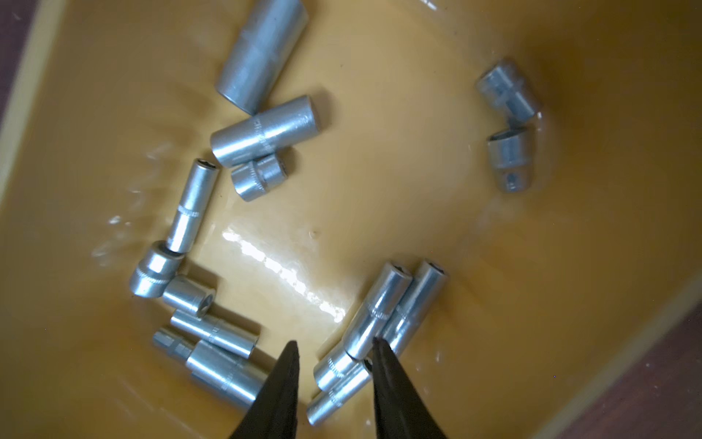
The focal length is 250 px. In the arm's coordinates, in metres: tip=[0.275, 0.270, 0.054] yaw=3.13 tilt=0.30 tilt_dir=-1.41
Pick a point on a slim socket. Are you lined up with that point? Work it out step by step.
Slim socket: at (203, 171)
Going straight down, the gripper lands at: (347, 306)
Error right in the picture ≈ -0.069 m
Error up in the picture ≈ 0.065 m
Picture right, in the arm's axes = (cos(yaw), sin(yaw)) = (cos(3.13), sin(3.13)) = (-1.000, 0.012)
Picture up, in the arm's axes = (-sin(yaw), cos(yaw)) = (-0.012, -1.000)
Move = error right × picture right + error up × picture up = -0.069 × (-1.000, 0.012) + 0.065 × (-0.012, -1.000) = (0.068, -0.066) m
Target = tip + move = (0.275, 0.270) + (0.068, -0.066) = (0.343, 0.204) m
Distance to move = √(0.068² + (-0.066)²) = 0.095 m
Lined up (within 0.02 m)? 0.095 ≥ 0.02, so no
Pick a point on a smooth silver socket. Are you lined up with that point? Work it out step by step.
Smooth silver socket: at (286, 124)
Going straight down, the gripper lands at: (347, 306)
Error right in the picture ≈ -0.027 m
Error up in the picture ≈ 0.084 m
Picture right, in the arm's axes = (cos(yaw), sin(yaw)) = (cos(3.13), sin(3.13)) = (-1.000, 0.012)
Picture up, in the arm's axes = (-sin(yaw), cos(yaw)) = (-0.012, -1.000)
Move = error right × picture right + error up × picture up = -0.027 × (-1.000, 0.012) + 0.084 × (-0.012, -1.000) = (0.026, -0.084) m
Target = tip + move = (0.275, 0.270) + (0.026, -0.084) = (0.301, 0.186) m
Distance to move = √(0.026² + (-0.084)²) = 0.088 m
Lined up (within 0.02 m)? 0.088 ≥ 0.02, so no
